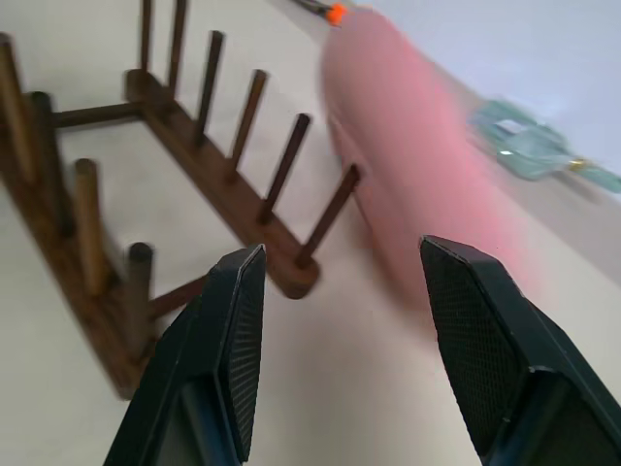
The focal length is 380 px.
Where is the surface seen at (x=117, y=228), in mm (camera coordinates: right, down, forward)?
(-110, -2, 222)

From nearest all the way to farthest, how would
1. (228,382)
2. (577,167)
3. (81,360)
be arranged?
(228,382)
(81,360)
(577,167)

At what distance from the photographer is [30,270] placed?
0.195 m

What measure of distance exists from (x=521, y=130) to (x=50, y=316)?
1.719 ft

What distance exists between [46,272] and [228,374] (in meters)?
0.183

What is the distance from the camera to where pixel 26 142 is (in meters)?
0.183

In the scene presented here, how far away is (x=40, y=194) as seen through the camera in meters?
0.201

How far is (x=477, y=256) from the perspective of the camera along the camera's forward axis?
7.9cm

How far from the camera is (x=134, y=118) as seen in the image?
0.936 feet

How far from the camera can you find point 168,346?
2.55 inches

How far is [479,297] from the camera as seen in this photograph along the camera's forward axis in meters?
0.070

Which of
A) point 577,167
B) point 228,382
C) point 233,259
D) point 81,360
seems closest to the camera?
point 228,382

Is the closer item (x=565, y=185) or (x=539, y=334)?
(x=539, y=334)

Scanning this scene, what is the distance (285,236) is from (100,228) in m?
0.115

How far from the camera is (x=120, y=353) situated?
0.539 ft

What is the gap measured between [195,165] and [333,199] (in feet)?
0.379

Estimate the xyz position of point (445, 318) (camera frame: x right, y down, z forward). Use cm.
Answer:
(3.2, 2.0, 8.7)

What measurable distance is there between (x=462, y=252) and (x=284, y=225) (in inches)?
6.57

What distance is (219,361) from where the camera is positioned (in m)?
0.060

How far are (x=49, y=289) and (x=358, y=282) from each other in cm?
17.6

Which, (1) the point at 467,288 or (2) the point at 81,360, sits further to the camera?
(2) the point at 81,360

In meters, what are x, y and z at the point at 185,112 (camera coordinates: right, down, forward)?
(-0.090, -0.090, 0.285)

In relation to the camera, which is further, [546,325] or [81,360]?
[81,360]
